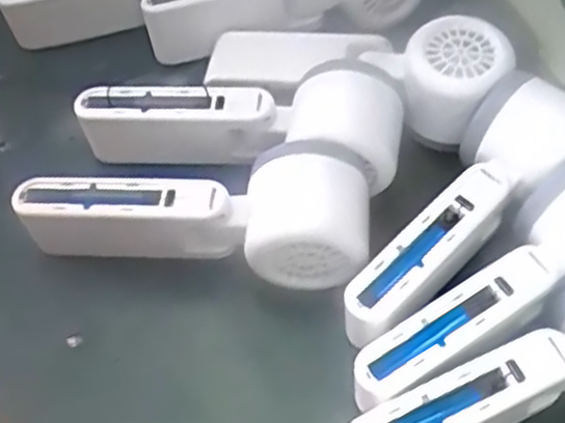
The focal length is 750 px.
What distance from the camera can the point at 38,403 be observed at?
0.347 metres

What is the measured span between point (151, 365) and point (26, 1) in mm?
226

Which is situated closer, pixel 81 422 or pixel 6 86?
pixel 81 422

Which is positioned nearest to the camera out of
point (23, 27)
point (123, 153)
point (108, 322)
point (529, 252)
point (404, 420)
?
point (404, 420)

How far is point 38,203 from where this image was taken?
1.173 feet

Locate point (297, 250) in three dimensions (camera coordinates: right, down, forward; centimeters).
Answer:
(0.7, 1.8, 33.8)

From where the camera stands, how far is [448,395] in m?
0.301

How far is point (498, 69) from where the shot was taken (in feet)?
1.248

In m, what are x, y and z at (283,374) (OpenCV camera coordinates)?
(0.000, 0.076, 0.349)

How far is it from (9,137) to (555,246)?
0.292 metres

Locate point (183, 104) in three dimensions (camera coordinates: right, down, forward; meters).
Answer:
(-0.051, -0.055, 0.388)

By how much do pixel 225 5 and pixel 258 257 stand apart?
0.160 meters

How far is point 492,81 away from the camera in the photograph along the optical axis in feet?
1.238

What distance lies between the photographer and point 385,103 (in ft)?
1.237

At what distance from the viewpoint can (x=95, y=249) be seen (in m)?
0.377

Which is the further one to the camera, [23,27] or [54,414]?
[23,27]

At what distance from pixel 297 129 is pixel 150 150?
3.20 inches

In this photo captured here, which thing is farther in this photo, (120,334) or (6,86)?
(6,86)

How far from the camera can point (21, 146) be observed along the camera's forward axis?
42.3 cm

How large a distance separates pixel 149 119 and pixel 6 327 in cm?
12.5

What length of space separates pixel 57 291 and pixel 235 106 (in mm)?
129

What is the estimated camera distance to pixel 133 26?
1.510 feet

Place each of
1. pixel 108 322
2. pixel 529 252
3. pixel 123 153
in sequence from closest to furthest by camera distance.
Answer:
pixel 529 252 < pixel 108 322 < pixel 123 153
